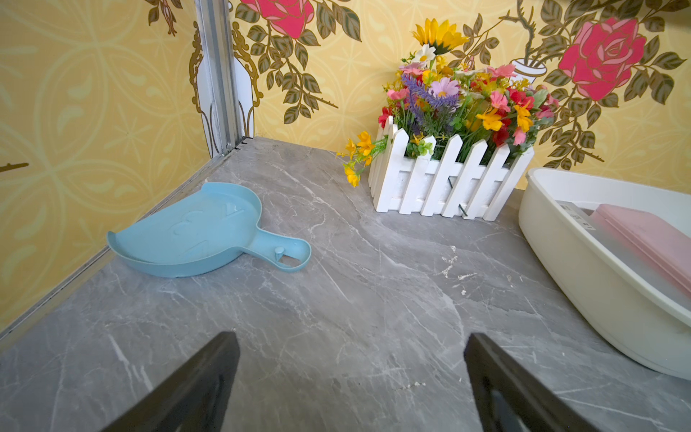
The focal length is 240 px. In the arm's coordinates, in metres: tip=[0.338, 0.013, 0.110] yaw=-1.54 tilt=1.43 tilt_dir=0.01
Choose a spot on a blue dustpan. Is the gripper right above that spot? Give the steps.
Blue dustpan: at (187, 235)
Going straight down, the gripper lands: below the image
Offset right in the image ≈ -0.166 m
Offset up in the image ≈ 0.158 m
Image right, in the arm's axes = (cos(yaw), sin(yaw)) = (cos(-1.54), sin(-1.54)) = (0.031, -1.000)
Image up, in the arm's axes = (-sin(yaw), cos(yaw)) = (1.000, 0.031)
Move = offset right * image right + offset up * image up = -0.166 * (0.031, -1.000) + 0.158 * (1.000, 0.031) = (0.153, 0.171) m
Target = tip + move = (0.338, 0.013) + (0.153, 0.171) = (0.491, 0.184) m
Distance to move = sqrt(0.153^2 + 0.171^2) = 0.229 m
Lined up (within 0.02 m)? 0.229 >= 0.02, so no
